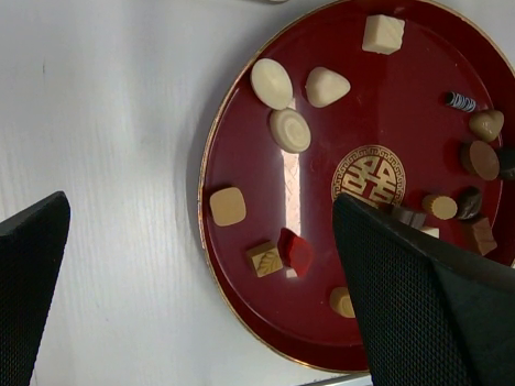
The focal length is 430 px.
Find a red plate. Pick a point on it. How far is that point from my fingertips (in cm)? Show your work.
Where the fingertips would meet: at (200, 205), depth ≈ 14.9 cm
Red plate: at (393, 130), depth ≈ 35.7 cm
Ahead = object depth - fingertip depth = 35.7 - 14.9 = 20.8 cm
Right of the fingertips ≈ 15.5 cm
Down from the fingertips ≈ -3.6 cm
Straight-line distance = sqrt(ahead^2 + right^2 + down^2) = sqrt(20.8^2 + 15.5^2 + (-3.6)^2) = 26.2 cm
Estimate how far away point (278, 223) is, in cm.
34.1
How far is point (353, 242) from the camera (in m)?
0.130
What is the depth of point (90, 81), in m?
0.298
